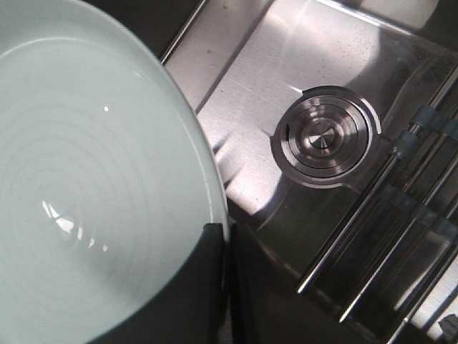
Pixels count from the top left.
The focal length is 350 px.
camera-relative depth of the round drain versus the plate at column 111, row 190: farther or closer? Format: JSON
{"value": "farther"}
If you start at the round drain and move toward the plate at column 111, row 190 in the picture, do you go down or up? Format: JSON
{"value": "down"}
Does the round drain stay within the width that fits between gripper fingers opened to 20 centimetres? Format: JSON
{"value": true}
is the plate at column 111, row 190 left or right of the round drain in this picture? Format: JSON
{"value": "left"}
